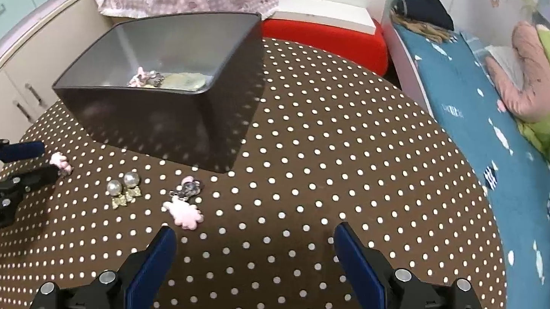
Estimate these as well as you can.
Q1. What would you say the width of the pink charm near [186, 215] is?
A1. 0.6 in

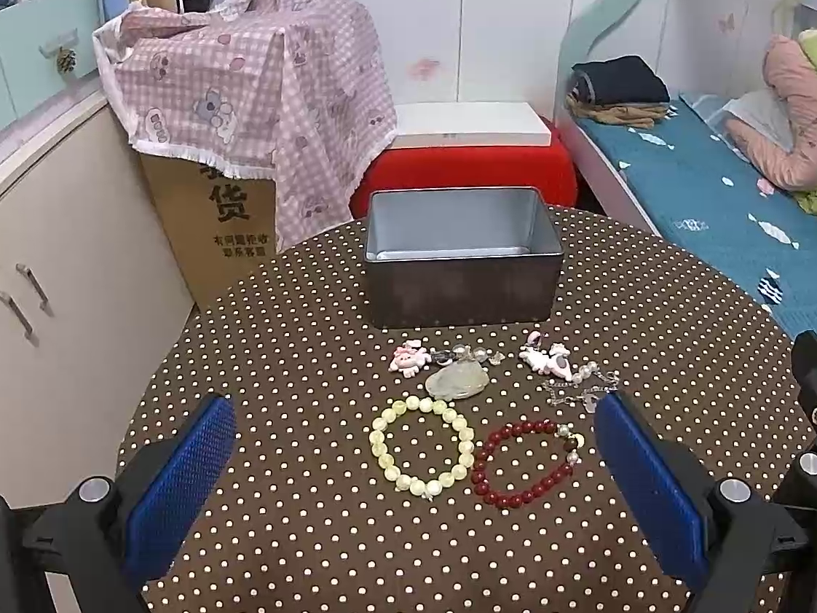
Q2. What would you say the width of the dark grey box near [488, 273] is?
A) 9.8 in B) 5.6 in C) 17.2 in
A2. B

